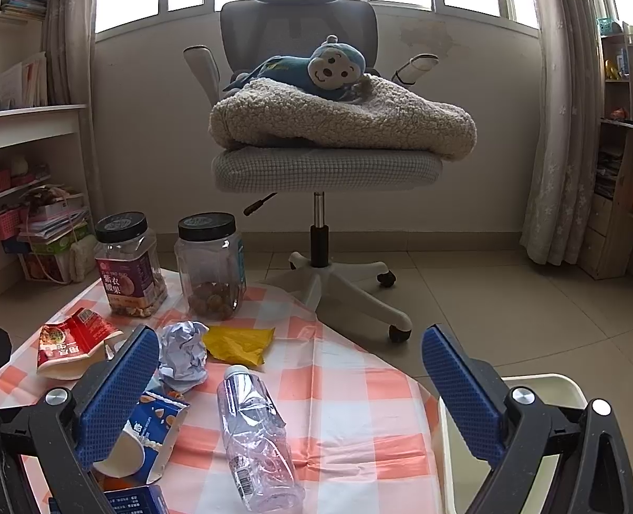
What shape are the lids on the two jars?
Round
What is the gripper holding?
Nothing
the depth at the white bin at pixel 473,488 in inches? Use a full sentence.
The range from the camera to the white bin at pixel 473,488 is 11 inches.
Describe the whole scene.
A table with a red and white checked cover holds two jars, a plastic bottle and various crumpled wrappers and packages, with a pale bin beside it. Behind it, a wheeled chair with a fleecy cushion and a blue plush toy stands on a tiled floor. Curtains and shelves are at the sides of the room, with windows along the back wall.
Compute the depth of point 22,331 in camera coordinates. Answer in inches. Tell me briefly.
Point 22,331 appears at a camera distance of 30 inches.
What depth does the camera see the office chair at pixel 323,154 at in inches? Use a full sentence.
The camera is separated from the office chair at pixel 323,154 by 22 inches.
